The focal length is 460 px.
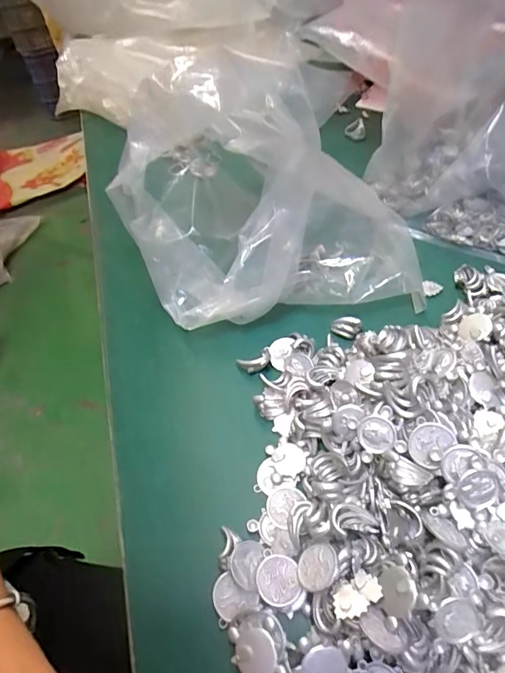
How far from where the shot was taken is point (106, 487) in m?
1.152

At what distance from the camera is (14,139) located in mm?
1987

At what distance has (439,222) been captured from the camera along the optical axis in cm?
48.7

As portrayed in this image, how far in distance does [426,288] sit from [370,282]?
0.206ft

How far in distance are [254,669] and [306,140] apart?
0.342 meters

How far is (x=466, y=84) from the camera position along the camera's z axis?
1.490 feet

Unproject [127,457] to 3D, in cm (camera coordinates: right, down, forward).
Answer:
(-10.5, 10.1, 38.4)

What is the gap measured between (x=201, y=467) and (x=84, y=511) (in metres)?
0.932

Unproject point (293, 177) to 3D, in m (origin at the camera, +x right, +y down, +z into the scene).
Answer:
(0.032, -0.123, 0.354)

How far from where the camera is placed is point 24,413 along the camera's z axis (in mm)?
1220

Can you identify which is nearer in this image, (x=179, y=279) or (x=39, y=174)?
(x=179, y=279)

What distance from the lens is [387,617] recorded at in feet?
0.862

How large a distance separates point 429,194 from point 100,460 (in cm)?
96.0

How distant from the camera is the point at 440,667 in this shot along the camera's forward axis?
0.845 ft

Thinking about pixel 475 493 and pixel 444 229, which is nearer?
pixel 475 493

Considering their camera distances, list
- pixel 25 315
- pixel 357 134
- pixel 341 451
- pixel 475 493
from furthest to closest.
pixel 25 315 → pixel 357 134 → pixel 341 451 → pixel 475 493

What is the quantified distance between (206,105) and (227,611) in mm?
348

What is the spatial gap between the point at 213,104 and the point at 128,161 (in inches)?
3.51

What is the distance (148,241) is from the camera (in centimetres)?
42.5

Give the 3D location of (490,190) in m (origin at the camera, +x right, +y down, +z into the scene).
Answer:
(0.251, -0.154, 0.482)

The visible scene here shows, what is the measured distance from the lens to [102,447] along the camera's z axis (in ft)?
3.643

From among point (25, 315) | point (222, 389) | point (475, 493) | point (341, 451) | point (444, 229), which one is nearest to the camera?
point (475, 493)

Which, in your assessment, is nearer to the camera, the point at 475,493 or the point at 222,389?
the point at 475,493
